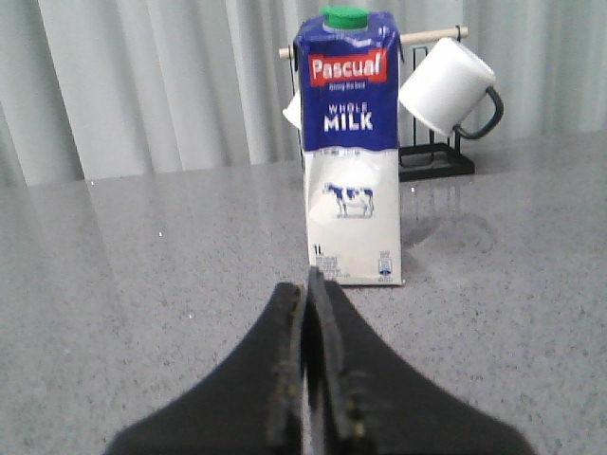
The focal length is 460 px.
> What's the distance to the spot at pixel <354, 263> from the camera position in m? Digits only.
0.370
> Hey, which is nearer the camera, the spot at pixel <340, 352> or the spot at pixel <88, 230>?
spot at pixel <340, 352>
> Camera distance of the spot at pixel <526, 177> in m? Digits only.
0.582
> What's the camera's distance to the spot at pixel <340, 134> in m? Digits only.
0.342
